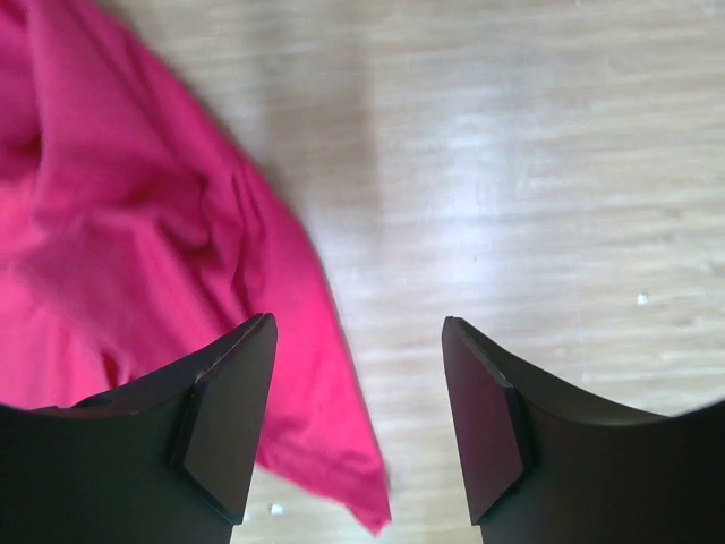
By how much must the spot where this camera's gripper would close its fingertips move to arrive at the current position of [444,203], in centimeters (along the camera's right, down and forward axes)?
(4.1, -5.0, 6.1)

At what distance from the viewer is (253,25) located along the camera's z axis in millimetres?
177

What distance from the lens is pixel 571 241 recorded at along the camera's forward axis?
0.720ft

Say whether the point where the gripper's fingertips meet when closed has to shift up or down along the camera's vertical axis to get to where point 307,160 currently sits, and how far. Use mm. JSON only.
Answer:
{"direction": "up", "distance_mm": 68}

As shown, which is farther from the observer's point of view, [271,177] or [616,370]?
[616,370]

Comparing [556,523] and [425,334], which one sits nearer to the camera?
[556,523]

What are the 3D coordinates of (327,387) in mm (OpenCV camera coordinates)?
(-21, 66, 252)

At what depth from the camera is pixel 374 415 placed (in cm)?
26.2

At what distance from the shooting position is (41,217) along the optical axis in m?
0.197

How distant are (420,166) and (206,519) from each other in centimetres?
16.1

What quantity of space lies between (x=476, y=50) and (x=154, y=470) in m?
0.186

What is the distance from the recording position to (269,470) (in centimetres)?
27.6

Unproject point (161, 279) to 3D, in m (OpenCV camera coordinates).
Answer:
(-0.099, 0.004, 0.215)

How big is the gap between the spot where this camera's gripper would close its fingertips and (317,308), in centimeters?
8.4

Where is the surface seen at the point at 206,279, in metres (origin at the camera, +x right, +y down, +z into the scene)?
(-0.078, 0.004, 0.219)

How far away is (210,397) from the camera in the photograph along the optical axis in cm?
8.8

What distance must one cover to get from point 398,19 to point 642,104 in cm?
11.3

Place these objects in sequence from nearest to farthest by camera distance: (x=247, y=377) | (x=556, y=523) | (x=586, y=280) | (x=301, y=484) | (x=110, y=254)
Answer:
(x=556, y=523)
(x=247, y=377)
(x=110, y=254)
(x=586, y=280)
(x=301, y=484)

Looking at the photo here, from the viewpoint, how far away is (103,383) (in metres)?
0.239

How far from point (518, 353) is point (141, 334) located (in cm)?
20.1

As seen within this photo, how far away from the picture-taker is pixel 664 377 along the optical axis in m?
0.256

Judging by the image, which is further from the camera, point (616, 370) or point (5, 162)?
point (616, 370)

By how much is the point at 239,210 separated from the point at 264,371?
0.098m

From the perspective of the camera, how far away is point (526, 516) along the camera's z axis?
0.075m

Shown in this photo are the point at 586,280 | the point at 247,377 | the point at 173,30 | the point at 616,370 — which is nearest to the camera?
the point at 247,377

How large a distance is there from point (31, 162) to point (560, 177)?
0.241 meters

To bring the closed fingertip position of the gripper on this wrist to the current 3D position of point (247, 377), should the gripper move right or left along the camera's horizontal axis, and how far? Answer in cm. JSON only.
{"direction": "left", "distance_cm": 2.7}
